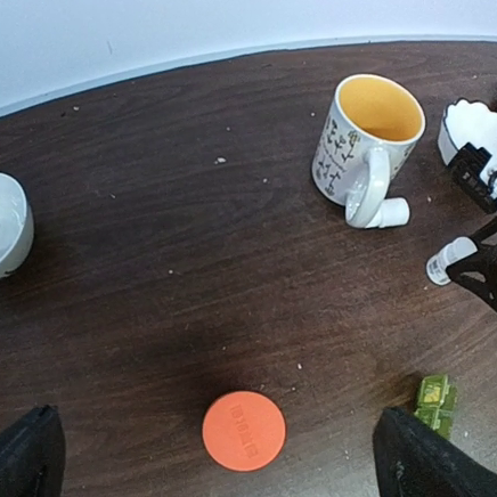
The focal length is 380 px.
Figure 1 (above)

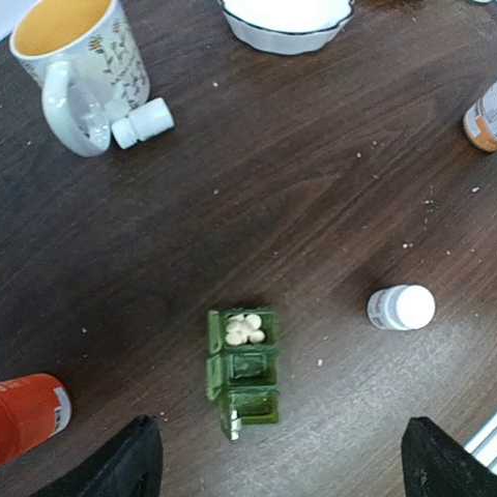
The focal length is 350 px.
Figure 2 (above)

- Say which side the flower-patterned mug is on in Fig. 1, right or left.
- Right
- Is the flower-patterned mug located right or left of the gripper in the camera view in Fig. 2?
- Left
